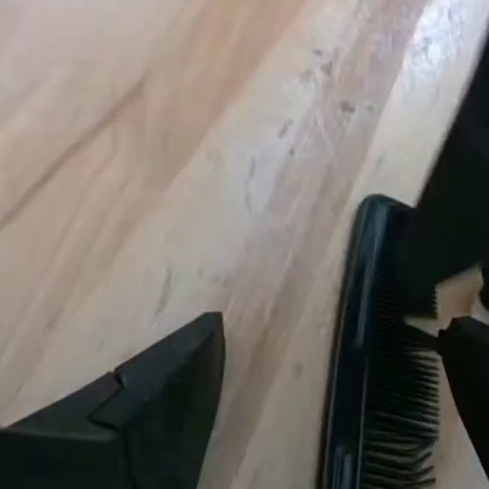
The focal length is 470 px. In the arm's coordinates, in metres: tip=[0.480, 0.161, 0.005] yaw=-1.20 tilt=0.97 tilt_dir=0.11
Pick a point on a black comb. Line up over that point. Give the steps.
Black comb: at (381, 404)
Where the gripper would land: (332, 331)
Offset right in the picture ≈ 0.011 m
Offset up in the picture ≈ -0.016 m
Picture right, in the arm's axes = (cos(yaw), sin(yaw)) = (cos(-1.20), sin(-1.20)) = (0.362, -0.932)
Picture up, in the arm's axes = (-sin(yaw), cos(yaw)) = (0.932, 0.362)
Move = offset right · picture right + offset up · picture up = 0.011 · (0.362, -0.932) + (-0.016) · (0.932, 0.362) = (-0.011, -0.016) m
Goal = tip + move = (0.480, 0.161) + (-0.011, -0.016) = (0.469, 0.145) m
Length of the move = √((-0.011)² + (-0.016)²) = 0.019 m
Lined up to begin with (within 0.02 m)? 0.019 < 0.02, so yes
